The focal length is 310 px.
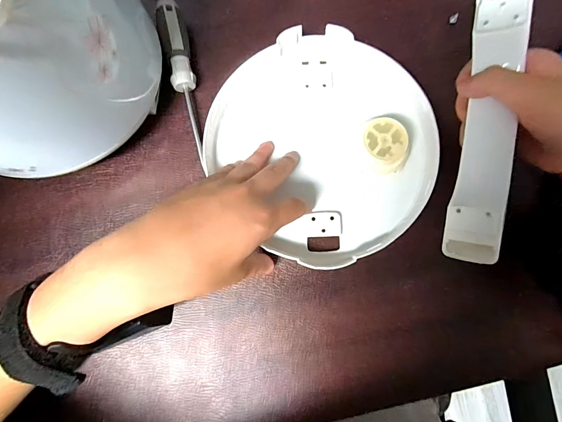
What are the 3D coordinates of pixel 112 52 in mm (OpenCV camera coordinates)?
(-115, -109, 215)

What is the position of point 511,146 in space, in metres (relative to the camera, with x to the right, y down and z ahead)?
(0.166, -0.047, 0.219)

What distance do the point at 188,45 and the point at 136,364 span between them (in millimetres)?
300

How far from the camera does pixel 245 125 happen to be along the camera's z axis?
300mm

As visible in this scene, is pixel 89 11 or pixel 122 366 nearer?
pixel 89 11

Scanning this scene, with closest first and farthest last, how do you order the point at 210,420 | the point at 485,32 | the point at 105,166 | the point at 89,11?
the point at 89,11, the point at 485,32, the point at 210,420, the point at 105,166

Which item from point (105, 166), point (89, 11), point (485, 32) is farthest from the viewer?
point (105, 166)

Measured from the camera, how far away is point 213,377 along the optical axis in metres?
0.282

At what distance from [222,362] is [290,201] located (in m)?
0.159

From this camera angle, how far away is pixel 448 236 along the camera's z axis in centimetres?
21.4

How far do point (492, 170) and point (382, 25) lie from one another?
20.1 cm

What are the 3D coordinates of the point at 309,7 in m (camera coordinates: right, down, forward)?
(0.032, -0.221, 0.334)

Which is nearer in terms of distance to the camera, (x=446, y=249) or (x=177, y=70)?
(x=446, y=249)

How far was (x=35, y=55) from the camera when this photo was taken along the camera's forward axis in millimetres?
171

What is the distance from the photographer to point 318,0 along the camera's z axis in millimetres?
334

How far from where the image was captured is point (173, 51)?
0.974ft

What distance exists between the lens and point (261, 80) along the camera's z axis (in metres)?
0.296

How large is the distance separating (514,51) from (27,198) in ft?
1.375

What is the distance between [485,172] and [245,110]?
0.209 metres

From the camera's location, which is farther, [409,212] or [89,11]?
[409,212]

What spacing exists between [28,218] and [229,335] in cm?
21.9

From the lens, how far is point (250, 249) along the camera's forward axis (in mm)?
212

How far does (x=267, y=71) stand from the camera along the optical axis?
297 millimetres
